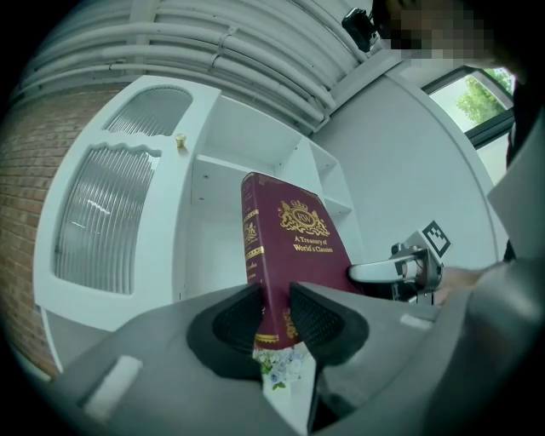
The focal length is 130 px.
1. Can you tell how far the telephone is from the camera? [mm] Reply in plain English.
I don't see any telephone in this image.
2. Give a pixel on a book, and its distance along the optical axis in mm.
x=290, y=247, 141 mm
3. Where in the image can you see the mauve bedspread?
There isn't a mauve bedspread in this view.
